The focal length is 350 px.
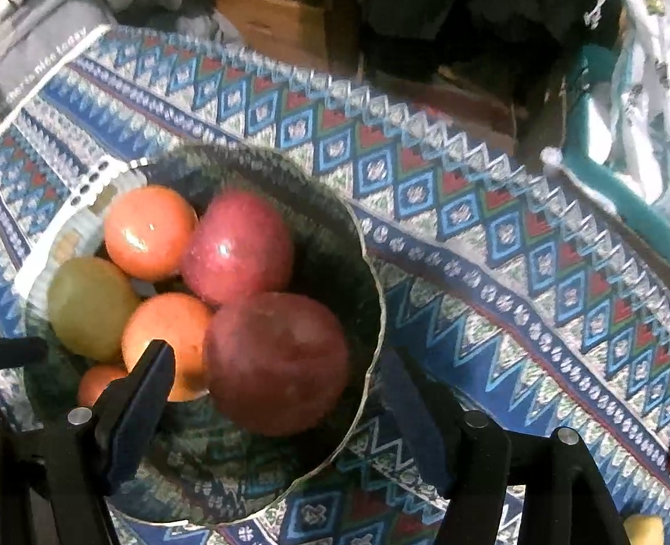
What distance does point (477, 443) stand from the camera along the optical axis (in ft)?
0.235

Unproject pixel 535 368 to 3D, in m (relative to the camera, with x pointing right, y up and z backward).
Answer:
(0.133, -0.062, -0.195)

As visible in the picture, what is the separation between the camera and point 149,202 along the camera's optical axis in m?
0.199

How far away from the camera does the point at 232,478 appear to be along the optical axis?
18.2 centimetres

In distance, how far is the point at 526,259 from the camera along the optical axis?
209 mm

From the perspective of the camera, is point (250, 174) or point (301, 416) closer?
point (301, 416)

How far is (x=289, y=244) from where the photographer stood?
7.44 inches

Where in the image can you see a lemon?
[644,544]

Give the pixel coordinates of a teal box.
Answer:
(630, 187)

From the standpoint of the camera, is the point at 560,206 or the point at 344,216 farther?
the point at 560,206

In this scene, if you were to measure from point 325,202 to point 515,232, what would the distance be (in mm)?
131

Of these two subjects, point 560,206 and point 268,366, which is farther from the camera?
point 560,206

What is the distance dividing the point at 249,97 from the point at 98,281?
0.200 m

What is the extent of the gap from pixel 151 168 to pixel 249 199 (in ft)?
0.342

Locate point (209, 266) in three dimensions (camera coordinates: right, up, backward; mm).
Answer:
(-66, 3, -175)

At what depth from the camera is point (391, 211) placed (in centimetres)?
24.2

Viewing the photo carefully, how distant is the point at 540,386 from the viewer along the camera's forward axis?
19.4cm

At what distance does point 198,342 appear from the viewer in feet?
0.557

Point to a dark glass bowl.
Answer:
(370, 289)

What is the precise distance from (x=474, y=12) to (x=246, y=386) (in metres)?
0.533
